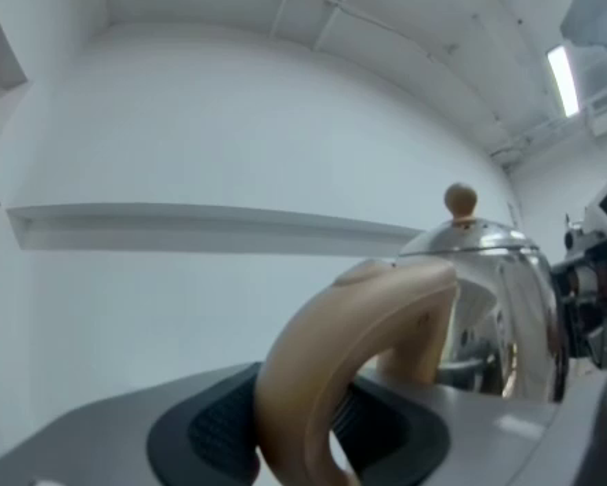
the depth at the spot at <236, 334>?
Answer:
The spot at <236, 334> sits 75.5 cm from the camera.
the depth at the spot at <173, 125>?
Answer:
The spot at <173, 125> sits 73.0 cm from the camera.
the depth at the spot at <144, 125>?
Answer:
The spot at <144, 125> sits 67.9 cm from the camera.
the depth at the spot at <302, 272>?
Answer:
The spot at <302, 272> sits 93.4 cm from the camera.
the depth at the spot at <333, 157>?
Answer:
The spot at <333, 157> sits 100.1 cm from the camera.
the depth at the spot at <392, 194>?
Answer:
The spot at <392, 194> sits 109.6 cm from the camera.
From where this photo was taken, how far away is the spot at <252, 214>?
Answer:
The spot at <252, 214> appears at a camera distance of 82.1 cm.
